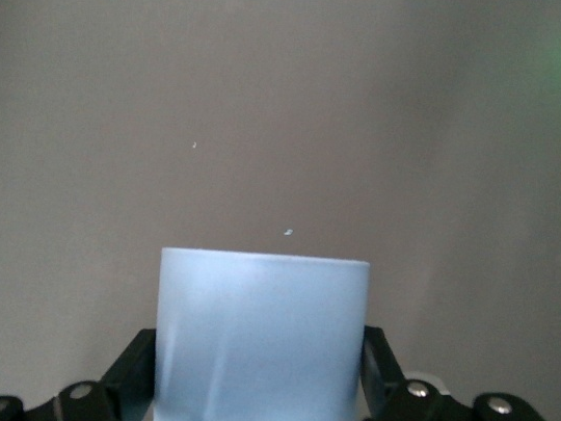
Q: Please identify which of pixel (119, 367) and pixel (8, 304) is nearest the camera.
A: Pixel (119, 367)
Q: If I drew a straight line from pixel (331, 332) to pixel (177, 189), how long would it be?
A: 40.5 centimetres
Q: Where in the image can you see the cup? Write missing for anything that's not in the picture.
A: (260, 354)
